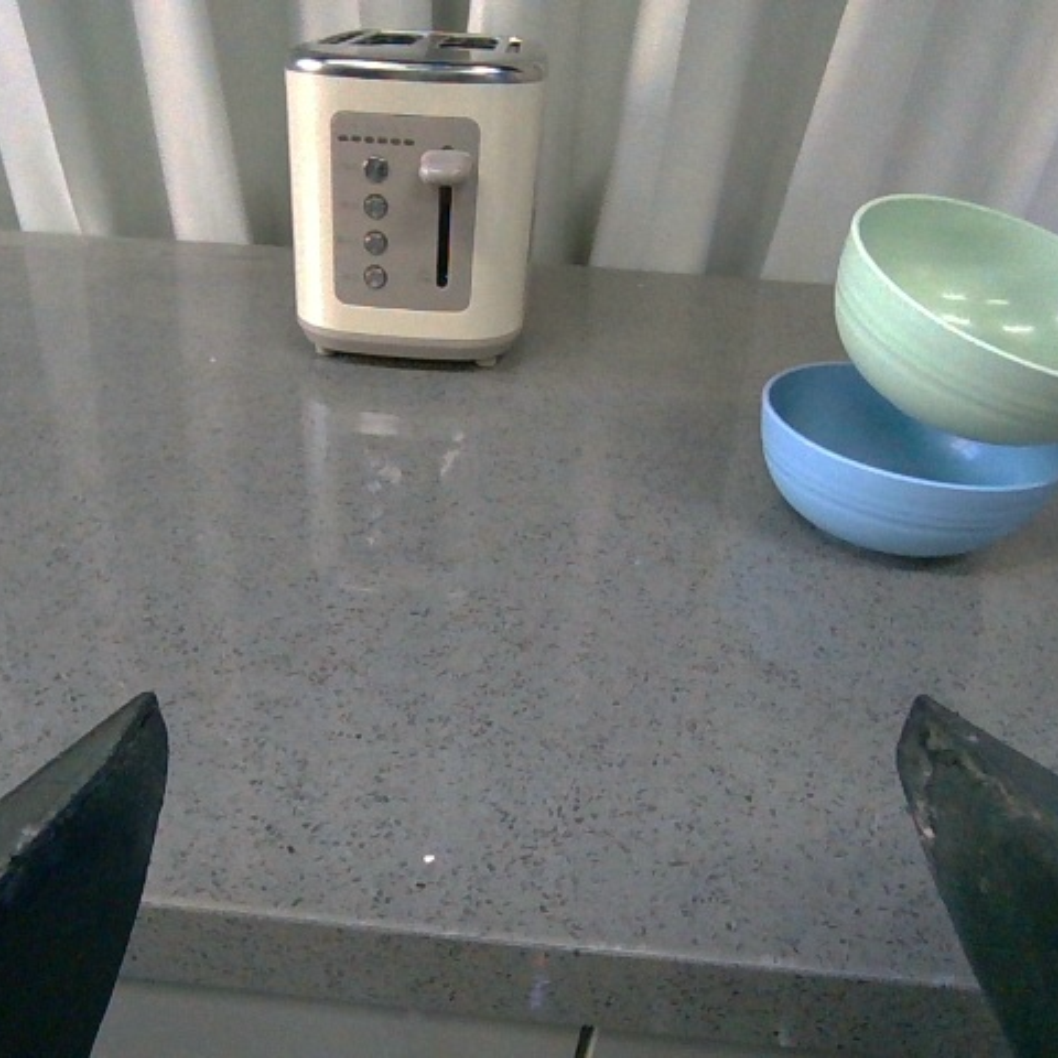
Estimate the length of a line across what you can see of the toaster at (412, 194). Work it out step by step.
Physical span: about 14.1 cm
Edge pixels: (292, 186), (532, 202)
Span in the image = sqrt((532 - 292)^2 + (202 - 186)^2) = 241 px
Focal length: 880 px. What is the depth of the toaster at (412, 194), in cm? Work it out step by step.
Depth = focal length * physical span / span in the image = 880 * 14.1 / 241 = 51.5 cm
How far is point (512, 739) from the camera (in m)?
0.298
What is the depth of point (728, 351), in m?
0.635
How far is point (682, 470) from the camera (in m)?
0.469
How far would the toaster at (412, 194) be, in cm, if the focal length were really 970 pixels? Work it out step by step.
Depth = focal length * physical span / span in the image = 970 * 14.1 / 241 = 56.8 cm
